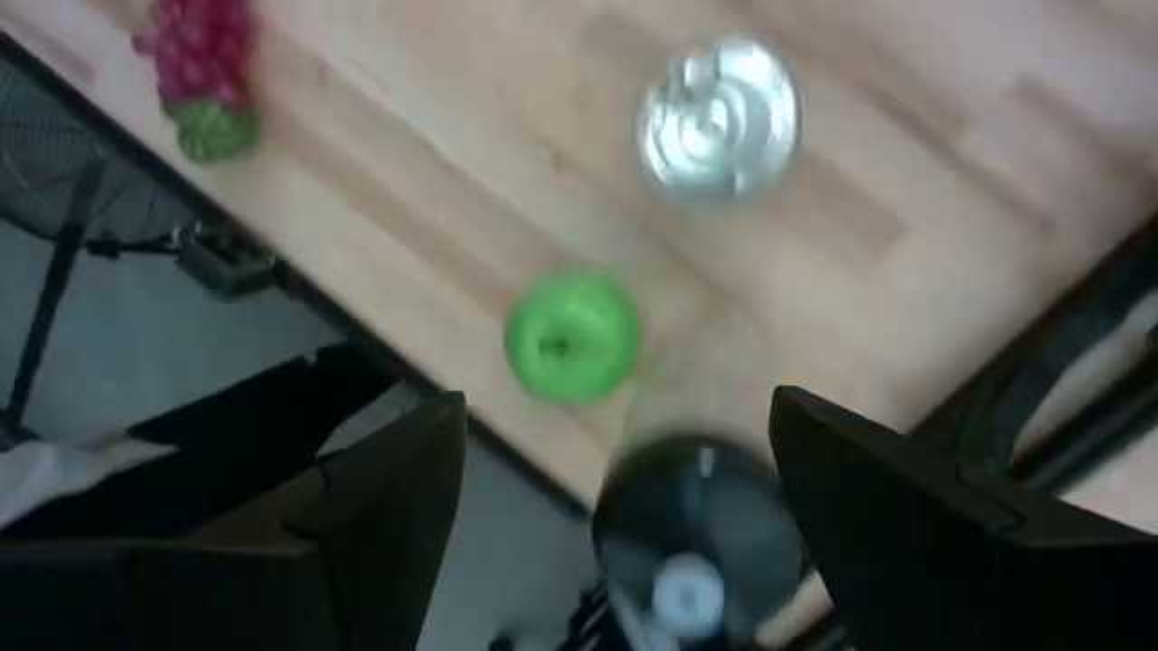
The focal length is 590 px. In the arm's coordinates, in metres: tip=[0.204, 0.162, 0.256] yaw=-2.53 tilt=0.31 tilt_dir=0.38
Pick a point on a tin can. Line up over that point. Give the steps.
Tin can: at (721, 116)
Going straight down, the gripper lands at: (728, 233)
Gap right in the picture ≈ -0.005 m
Gap up in the picture ≈ 0.064 m
Picture right, in the arm's axes = (cos(yaw), sin(yaw)) = (cos(-2.53), sin(-2.53)) = (-0.819, -0.574)
Picture up, in the arm's axes = (-sin(yaw), cos(yaw)) = (0.574, -0.819)
Move = gap right · picture right + gap up · picture up = -0.005 · (-0.819, -0.574) + 0.064 · (0.574, -0.819) = (0.041, -0.050) m
Goal = tip + move = (0.204, 0.162) + (0.041, -0.050) = (0.245, 0.112) m
Length of the move = √(0.041² + (-0.050)²) = 0.065 m
Lined up before the move (within 0.02 m)? 0.065 ≥ 0.02, so no
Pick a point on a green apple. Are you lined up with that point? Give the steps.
Green apple: at (574, 337)
Going straight down, the gripper lands at: (728, 233)
Gap right in the picture ≈ -0.073 m
Gap up in the picture ≈ -0.050 m
Picture right, in the arm's axes = (cos(yaw), sin(yaw)) = (cos(-2.53), sin(-2.53)) = (-0.819, -0.574)
Picture up, in the arm's axes = (-sin(yaw), cos(yaw)) = (0.574, -0.819)
Move = gap right · picture right + gap up · picture up = -0.073 · (-0.819, -0.574) + (-0.050) · (0.574, -0.819) = (0.031, 0.083) m
Goal = tip + move = (0.204, 0.162) + (0.031, 0.083) = (0.235, 0.245) m
Length of the move = √(0.031² + 0.083²) = 0.089 m
Lined up (within 0.02 m)? 0.089 ≥ 0.02, so no
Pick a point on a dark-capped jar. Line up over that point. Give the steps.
Dark-capped jar: at (697, 536)
Going straight down, the gripper lands at: (728, 233)
Gap right in the picture ≈ 0.010 m (measured parallel to the ground, though from here the point appears left of the landing spot)
Gap up in the picture ≈ -0.063 m
Picture right, in the arm's axes = (cos(yaw), sin(yaw)) = (cos(-2.53), sin(-2.53)) = (-0.819, -0.574)
Picture up, in the arm's axes = (-sin(yaw), cos(yaw)) = (0.574, -0.819)
Move = gap right · picture right + gap up · picture up = 0.010 · (-0.819, -0.574) + (-0.063) · (0.574, -0.819) = (-0.044, 0.046) m
Goal = tip + move = (0.204, 0.162) + (-0.044, 0.046) = (0.160, 0.208) m
Length of the move = √((-0.044)² + 0.046²) = 0.064 m
Lined up before the move (within 0.02 m)? 0.064 ≥ 0.02, so no
